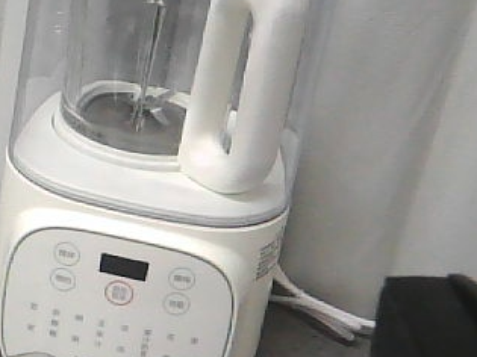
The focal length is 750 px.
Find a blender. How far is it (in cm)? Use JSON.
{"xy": [150, 173], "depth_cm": 48.6}
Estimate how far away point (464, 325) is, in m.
0.097
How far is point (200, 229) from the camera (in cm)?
45.6
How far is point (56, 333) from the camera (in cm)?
48.4
